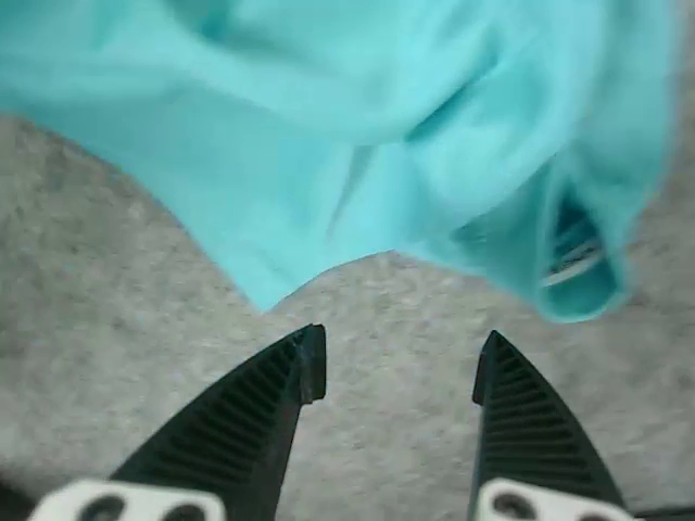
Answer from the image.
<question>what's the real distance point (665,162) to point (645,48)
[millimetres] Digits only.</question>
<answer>41</answer>
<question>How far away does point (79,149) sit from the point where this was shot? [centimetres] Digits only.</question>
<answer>17.7</answer>
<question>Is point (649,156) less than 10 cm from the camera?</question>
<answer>No</answer>
